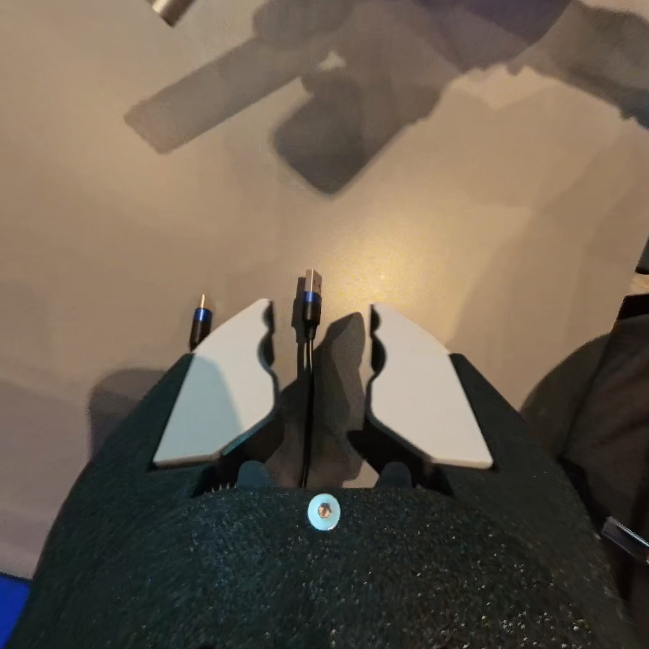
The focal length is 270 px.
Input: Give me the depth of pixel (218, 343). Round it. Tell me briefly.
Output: Estimated at 0.10 metres.
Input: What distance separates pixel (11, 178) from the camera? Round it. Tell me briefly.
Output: Close to 0.13 metres.
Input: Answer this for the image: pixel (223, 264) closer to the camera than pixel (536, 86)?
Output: Yes.
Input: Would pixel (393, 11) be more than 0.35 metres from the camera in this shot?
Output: No.
